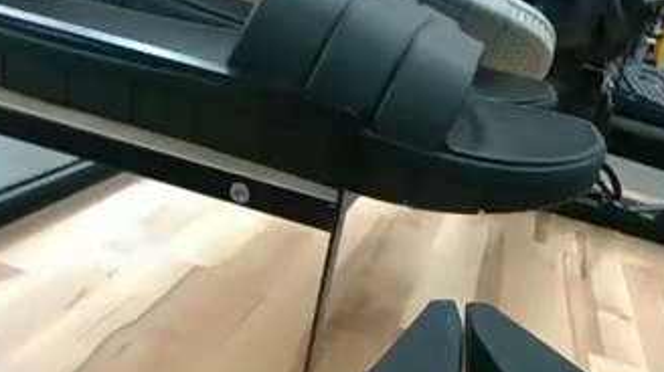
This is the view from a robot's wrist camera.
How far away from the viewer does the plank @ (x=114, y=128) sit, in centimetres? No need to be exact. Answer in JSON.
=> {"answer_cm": 23}
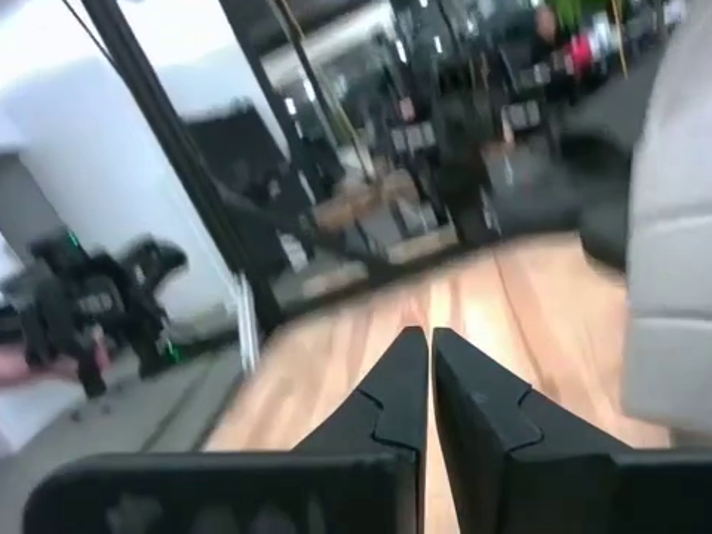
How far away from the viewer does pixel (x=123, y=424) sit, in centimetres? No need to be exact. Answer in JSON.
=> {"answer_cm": 320}
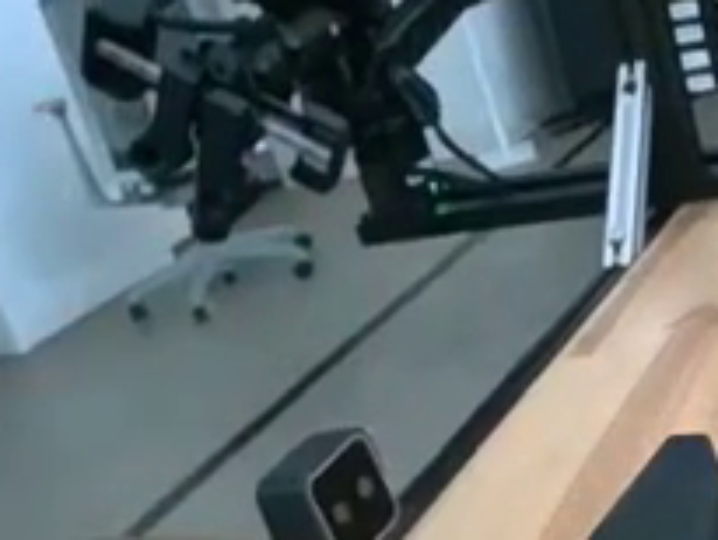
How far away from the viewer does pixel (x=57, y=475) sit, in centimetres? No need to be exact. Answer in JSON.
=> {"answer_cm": 315}
